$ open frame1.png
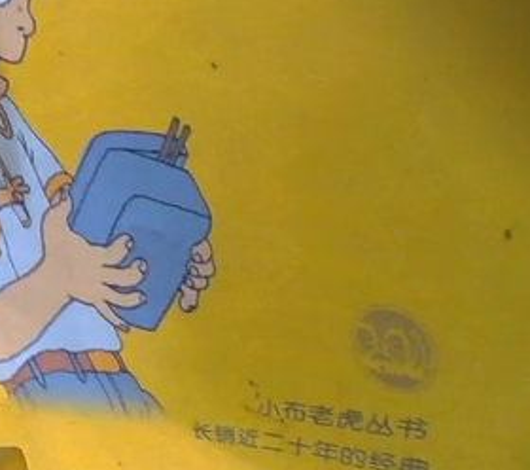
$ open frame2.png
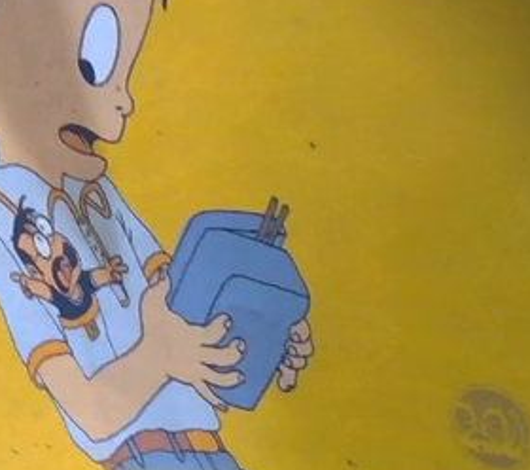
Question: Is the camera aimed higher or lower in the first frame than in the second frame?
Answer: lower

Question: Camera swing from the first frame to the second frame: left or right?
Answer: left

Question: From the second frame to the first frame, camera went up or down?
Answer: down

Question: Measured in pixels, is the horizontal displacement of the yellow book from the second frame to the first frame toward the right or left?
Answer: left

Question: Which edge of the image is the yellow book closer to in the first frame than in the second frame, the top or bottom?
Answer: top

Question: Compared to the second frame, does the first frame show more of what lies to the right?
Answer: yes

